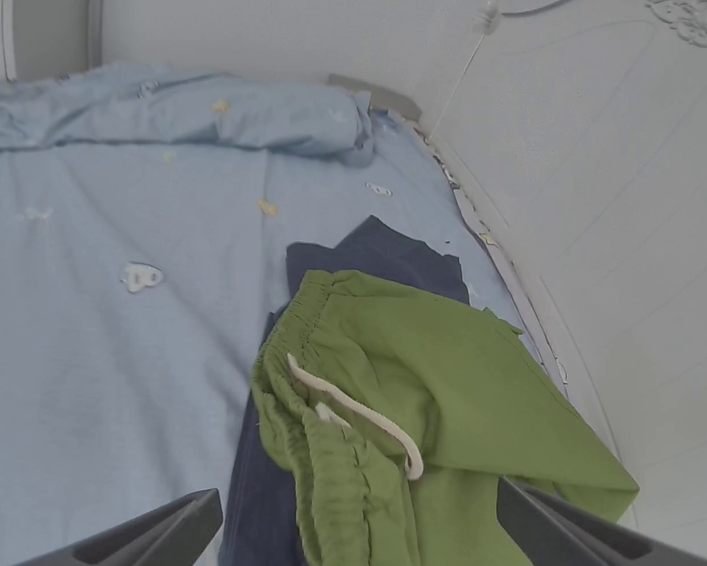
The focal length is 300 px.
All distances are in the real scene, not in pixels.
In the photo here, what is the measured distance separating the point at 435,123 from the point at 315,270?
0.87 metres

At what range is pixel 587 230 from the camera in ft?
1.27

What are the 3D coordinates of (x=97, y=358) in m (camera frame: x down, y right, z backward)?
(0.055, -0.223, -0.202)

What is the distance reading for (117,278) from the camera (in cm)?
26.2

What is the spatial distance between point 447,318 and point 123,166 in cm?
51.5

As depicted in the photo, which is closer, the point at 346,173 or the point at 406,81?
the point at 346,173

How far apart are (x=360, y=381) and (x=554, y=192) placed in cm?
47.8

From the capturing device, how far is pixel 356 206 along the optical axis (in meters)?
0.49

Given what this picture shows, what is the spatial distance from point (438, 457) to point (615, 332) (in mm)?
326

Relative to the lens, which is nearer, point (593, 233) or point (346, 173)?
point (593, 233)

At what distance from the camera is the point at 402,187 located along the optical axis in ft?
1.95

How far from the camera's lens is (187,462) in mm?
175

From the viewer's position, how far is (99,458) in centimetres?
15.2

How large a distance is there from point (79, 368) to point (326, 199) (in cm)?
39.3

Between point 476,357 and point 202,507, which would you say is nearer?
point 202,507

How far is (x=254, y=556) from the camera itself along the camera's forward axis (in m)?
0.14

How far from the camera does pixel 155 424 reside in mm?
186

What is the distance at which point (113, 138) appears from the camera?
1.409 feet

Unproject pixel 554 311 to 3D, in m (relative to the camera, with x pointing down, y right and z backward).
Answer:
(0.033, 0.322, -0.424)

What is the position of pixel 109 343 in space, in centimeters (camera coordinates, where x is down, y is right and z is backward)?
(4.4, -21.7, -21.5)

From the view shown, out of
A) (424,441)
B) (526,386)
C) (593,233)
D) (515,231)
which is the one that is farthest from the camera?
(515,231)

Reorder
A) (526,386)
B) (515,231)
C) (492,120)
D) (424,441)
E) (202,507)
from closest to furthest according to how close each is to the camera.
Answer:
(202,507)
(424,441)
(526,386)
(515,231)
(492,120)

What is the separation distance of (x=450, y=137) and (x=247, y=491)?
954 mm
